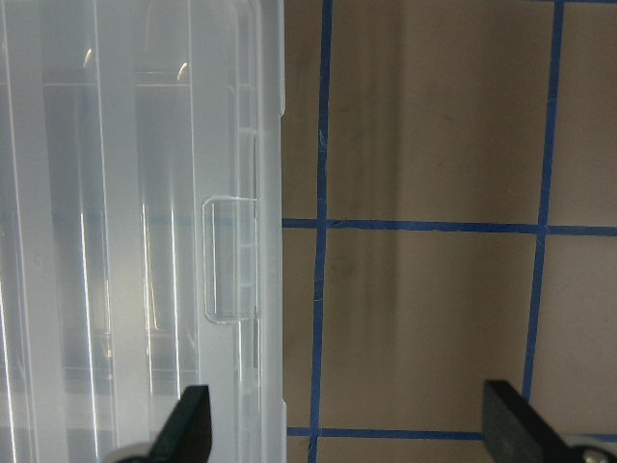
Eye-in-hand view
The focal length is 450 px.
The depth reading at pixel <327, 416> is 0.505 m.
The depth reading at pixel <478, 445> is 0.510 m.
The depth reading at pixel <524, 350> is 0.495 m.
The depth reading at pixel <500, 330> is 0.492 m.
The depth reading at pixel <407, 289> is 0.486 m.
